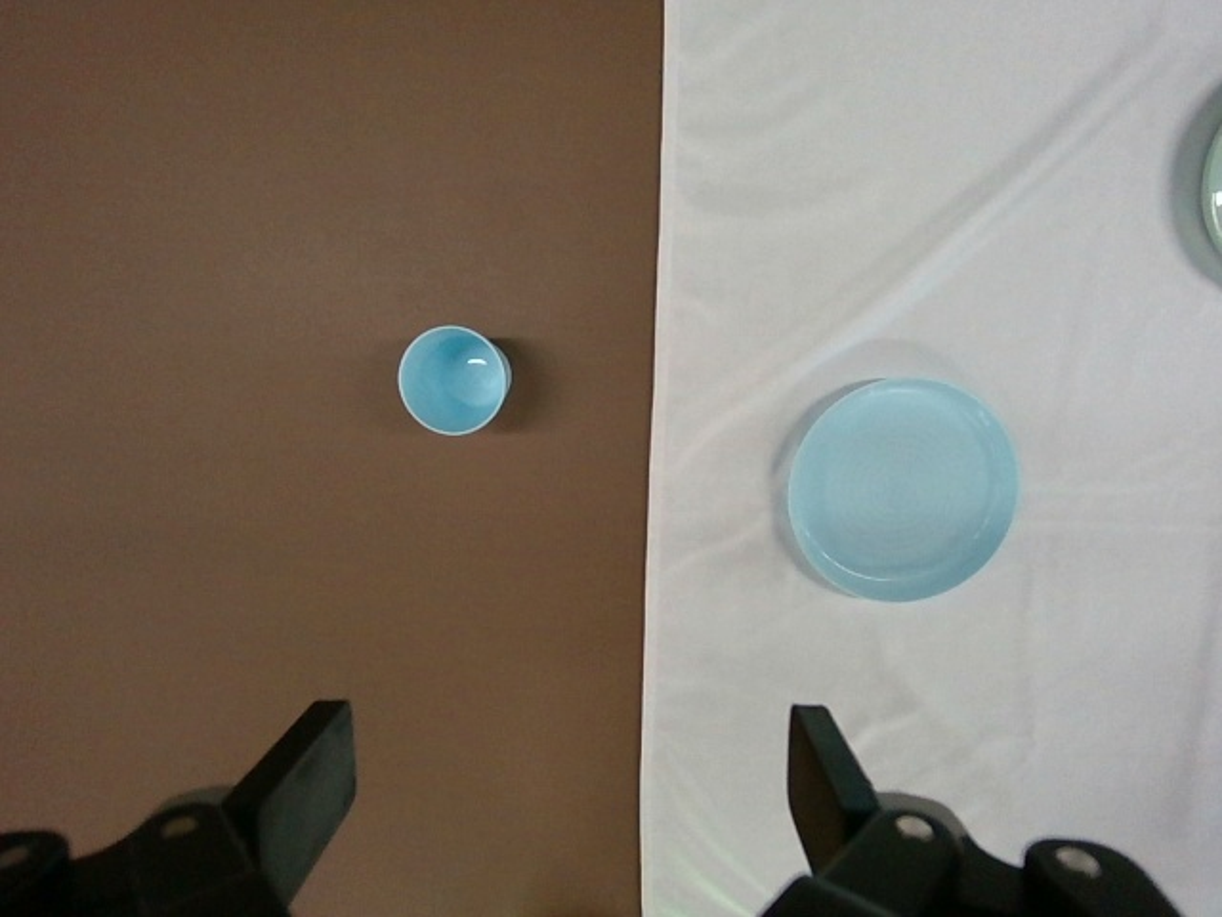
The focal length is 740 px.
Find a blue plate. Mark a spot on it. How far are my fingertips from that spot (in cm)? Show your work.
Where the fingertips would meet: at (570, 746), depth ~ 16.4 cm
Blue plate: at (902, 490), depth ~ 60.6 cm
Ahead = object depth - fingertip depth = 60.6 - 16.4 = 44.2 cm
Right of the fingertips ~ 24.4 cm
Down from the fingertips ~ -4.3 cm
Distance = sqrt(ahead**2 + right**2 + down**2) = sqrt(44.2**2 + 24.4**2 + (-4.3)**2) = 50.7 cm
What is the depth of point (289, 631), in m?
0.644
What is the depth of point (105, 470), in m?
0.624
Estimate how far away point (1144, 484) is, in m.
0.605
